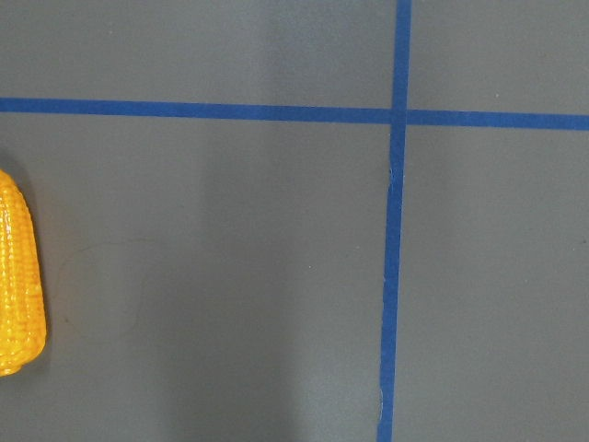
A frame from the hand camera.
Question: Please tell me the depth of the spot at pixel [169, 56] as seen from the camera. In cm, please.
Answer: The spot at pixel [169, 56] sits about 28.9 cm away.

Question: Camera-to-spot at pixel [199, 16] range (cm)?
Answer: Roughly 28.8 cm from the viewpoint.

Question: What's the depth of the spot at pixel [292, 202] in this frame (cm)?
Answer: That's 28.9 cm.

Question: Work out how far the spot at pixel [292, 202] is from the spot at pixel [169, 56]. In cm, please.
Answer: About 13.0 cm apart.

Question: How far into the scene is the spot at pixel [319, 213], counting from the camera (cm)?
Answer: Somewhere near 28.9 cm.

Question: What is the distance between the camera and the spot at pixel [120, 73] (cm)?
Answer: It's about 29.1 cm away.

